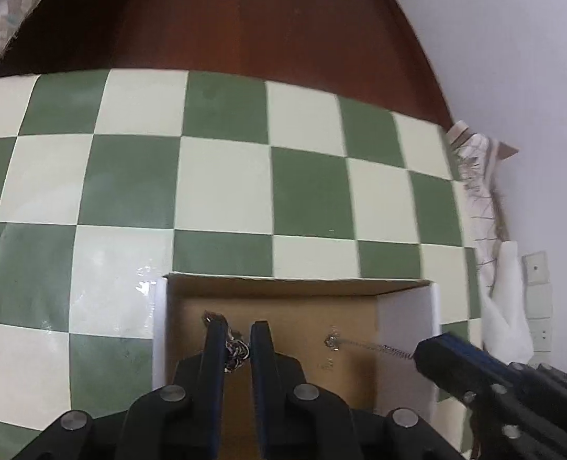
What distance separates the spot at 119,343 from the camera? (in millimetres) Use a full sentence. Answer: Along the camera's viewing axis, the spot at 119,343 is 193 mm out.
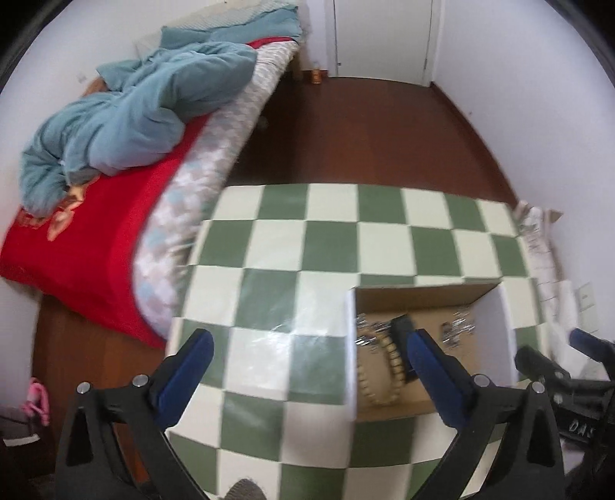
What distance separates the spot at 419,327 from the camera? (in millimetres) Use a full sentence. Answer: Along the camera's viewing axis, the spot at 419,327 is 256 mm out.
